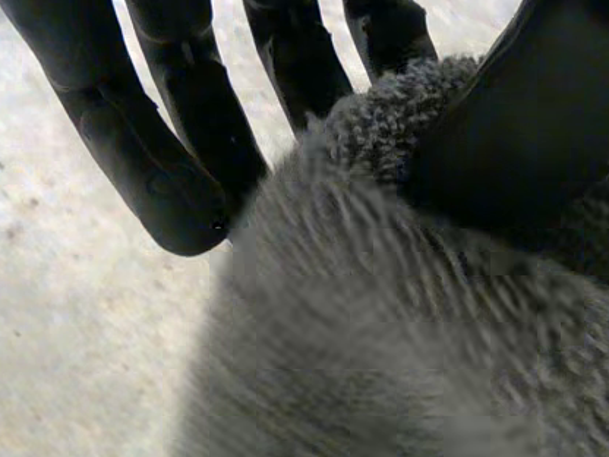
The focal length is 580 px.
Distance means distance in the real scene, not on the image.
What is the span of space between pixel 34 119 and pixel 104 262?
7.72 inches

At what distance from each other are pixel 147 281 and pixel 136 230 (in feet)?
0.20

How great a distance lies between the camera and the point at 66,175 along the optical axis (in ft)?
2.25

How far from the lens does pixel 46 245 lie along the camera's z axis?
0.66 metres

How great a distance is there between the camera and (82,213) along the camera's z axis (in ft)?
2.21

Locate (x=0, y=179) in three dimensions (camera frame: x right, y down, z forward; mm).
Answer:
(-340, -54, 676)

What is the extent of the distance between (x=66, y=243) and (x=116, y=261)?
0.187 feet

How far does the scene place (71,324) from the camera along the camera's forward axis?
63.1 centimetres

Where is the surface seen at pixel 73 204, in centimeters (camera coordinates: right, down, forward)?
(-26.1, -2.7, 67.7)

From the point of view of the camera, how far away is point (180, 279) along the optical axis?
2.183 feet

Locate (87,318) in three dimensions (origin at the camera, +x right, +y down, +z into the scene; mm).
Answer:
(-234, 98, 636)

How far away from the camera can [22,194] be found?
67.3 cm

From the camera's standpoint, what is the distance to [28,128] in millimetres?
700

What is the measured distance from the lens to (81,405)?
603 mm

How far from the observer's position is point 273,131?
0.73 meters
